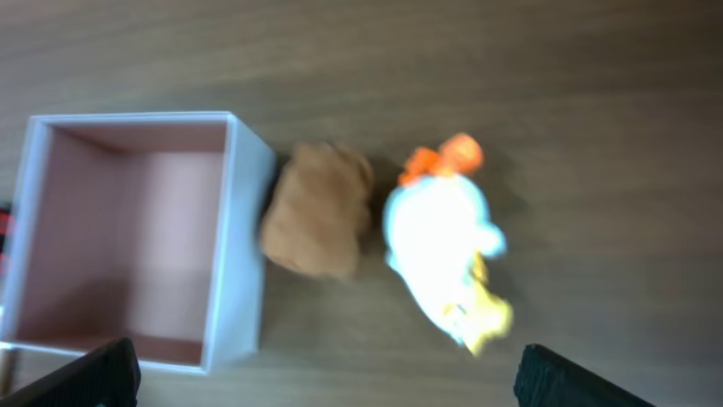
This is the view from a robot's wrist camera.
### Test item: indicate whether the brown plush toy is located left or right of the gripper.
Left

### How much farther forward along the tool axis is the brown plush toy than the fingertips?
Around 18.3 centimetres

